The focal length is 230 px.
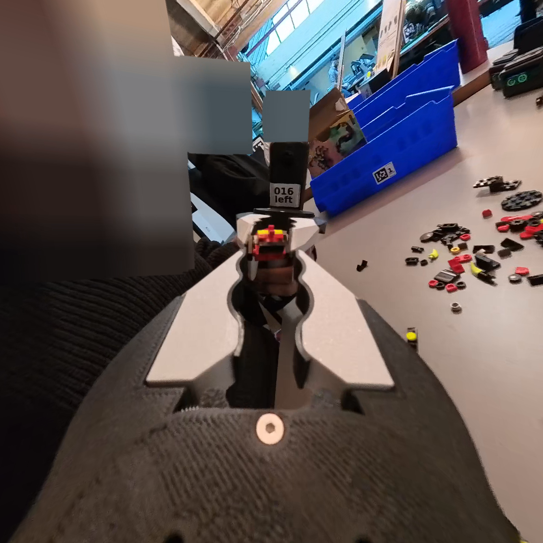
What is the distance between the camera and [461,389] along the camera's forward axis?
0.167 metres

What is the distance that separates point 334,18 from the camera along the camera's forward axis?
14.927 feet

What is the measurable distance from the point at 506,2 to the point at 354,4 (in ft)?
12.870

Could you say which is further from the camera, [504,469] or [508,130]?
[508,130]

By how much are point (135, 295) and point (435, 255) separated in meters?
0.326

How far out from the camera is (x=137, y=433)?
0.172 feet

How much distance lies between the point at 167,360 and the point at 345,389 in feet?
0.172

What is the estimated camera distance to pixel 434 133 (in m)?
0.427

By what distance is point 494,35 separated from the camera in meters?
2.651

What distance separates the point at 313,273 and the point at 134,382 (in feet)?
0.260

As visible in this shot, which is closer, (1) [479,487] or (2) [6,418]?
(1) [479,487]

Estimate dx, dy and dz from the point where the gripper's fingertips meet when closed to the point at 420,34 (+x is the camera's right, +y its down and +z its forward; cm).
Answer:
(222.1, -351.9, 324.6)

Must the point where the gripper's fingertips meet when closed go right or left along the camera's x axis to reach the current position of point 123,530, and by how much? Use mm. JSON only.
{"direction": "left", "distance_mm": 24}

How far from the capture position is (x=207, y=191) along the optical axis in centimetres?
108.9

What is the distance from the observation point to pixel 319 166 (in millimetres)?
563

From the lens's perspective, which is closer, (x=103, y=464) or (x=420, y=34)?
(x=103, y=464)

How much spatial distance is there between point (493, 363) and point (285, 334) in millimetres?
219

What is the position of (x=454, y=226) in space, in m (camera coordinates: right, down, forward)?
(0.224, -0.055, 0.279)

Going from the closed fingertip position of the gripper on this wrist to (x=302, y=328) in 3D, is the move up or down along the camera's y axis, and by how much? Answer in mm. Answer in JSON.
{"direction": "down", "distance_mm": 35}

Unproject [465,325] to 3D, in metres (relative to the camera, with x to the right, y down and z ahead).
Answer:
(0.168, 0.047, 0.198)

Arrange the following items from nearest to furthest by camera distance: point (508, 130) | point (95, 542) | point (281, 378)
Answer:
point (95, 542) → point (281, 378) → point (508, 130)

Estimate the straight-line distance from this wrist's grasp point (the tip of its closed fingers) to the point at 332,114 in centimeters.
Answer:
53.8

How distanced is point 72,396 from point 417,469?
0.190 metres

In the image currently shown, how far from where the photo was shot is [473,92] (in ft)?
1.992

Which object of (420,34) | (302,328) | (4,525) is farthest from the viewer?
(420,34)

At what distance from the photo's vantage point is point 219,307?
0.288 feet

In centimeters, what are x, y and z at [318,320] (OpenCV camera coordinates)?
(1.7, 1.8, 8.3)
